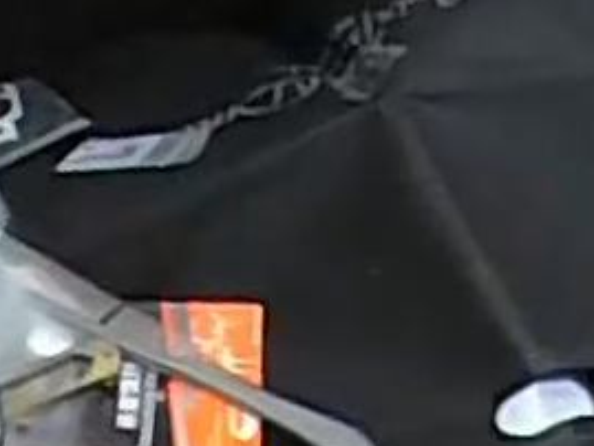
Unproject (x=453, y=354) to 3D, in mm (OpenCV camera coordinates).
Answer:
(59, 49, 613)

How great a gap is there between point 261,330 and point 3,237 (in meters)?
0.12

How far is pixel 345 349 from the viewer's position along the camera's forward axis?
619 mm

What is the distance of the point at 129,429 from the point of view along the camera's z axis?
0.60m

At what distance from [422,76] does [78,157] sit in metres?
0.15

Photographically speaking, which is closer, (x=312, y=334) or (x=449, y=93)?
(x=312, y=334)

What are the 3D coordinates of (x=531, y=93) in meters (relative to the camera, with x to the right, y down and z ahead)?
(0.104, -0.058, 0.725)

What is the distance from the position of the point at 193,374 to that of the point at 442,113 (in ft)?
0.54

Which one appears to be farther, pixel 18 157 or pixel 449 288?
pixel 18 157

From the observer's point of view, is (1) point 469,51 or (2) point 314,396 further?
(1) point 469,51

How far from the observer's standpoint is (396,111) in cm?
67.1

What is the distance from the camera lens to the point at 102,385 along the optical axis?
23.93 inches

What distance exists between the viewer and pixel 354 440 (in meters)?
0.60

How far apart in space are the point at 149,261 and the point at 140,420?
77mm

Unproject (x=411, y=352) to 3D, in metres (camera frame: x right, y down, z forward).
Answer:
(0.043, 0.049, 0.614)

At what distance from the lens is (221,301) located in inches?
25.29

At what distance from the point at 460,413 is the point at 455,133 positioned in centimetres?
13.4

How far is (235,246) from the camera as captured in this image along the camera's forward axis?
652mm

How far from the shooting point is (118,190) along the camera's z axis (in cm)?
67.7

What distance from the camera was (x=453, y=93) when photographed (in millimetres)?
697

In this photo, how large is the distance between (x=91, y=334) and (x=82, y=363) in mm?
13
